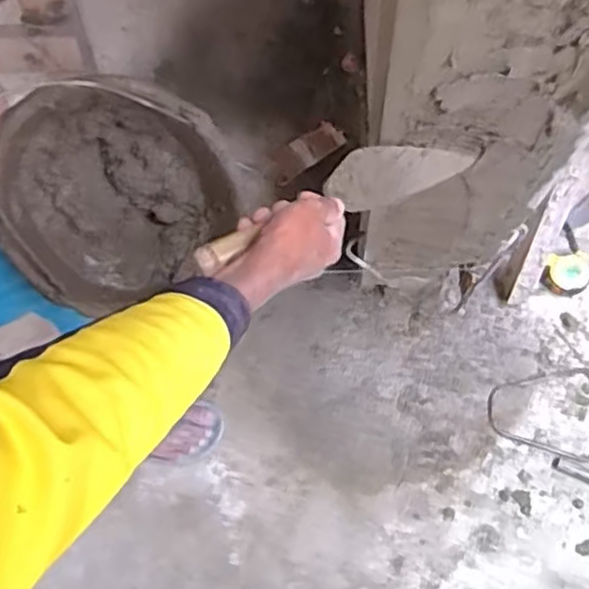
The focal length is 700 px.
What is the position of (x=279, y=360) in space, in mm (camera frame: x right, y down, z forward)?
(-26, 118, 1258)

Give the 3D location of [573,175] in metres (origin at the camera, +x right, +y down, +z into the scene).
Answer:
(0.393, -0.168, 0.974)

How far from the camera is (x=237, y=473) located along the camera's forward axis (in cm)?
122.7

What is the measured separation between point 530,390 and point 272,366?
45.7 centimetres

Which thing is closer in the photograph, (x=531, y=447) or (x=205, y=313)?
(x=205, y=313)

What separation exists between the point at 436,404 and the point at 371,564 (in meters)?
0.289

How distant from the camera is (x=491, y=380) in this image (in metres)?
1.233

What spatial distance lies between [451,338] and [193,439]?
488mm

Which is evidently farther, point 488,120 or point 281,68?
point 281,68

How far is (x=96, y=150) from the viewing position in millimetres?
716

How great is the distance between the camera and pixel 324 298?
4.232 feet

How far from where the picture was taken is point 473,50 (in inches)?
19.69

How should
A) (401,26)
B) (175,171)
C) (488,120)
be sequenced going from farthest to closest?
(175,171)
(488,120)
(401,26)

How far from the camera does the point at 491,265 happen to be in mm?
1052

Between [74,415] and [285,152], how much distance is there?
103.5 cm

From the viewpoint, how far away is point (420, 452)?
121.2cm

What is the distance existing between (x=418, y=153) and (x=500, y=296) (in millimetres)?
681

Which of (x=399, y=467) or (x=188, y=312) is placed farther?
(x=399, y=467)

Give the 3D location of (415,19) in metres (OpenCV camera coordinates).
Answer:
(0.079, -0.179, 0.448)

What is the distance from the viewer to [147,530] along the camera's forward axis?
1220mm

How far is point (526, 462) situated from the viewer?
47.28 inches

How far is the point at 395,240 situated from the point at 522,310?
1.439 feet

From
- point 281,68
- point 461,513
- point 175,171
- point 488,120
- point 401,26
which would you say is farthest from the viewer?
point 281,68
